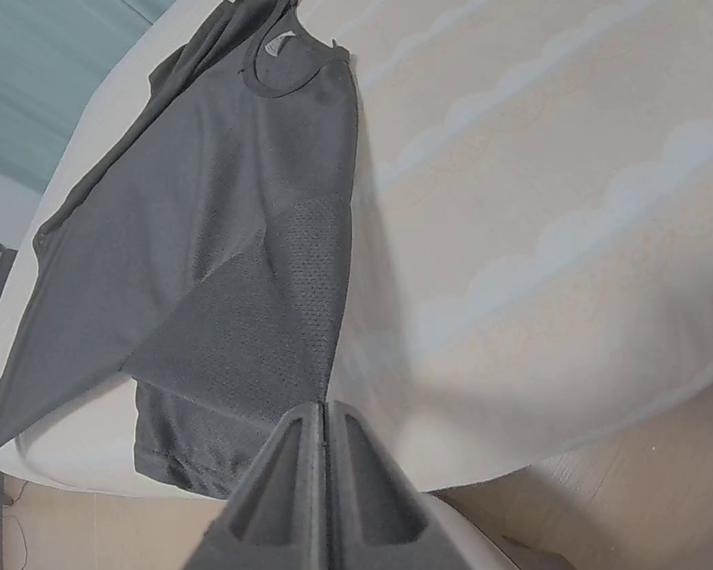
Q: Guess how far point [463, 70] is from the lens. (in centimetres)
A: 15.7 cm
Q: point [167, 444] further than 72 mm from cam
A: yes
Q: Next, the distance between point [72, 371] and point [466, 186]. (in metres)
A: 0.330 m
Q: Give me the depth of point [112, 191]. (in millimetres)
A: 354 mm
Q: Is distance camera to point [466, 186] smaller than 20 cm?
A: yes
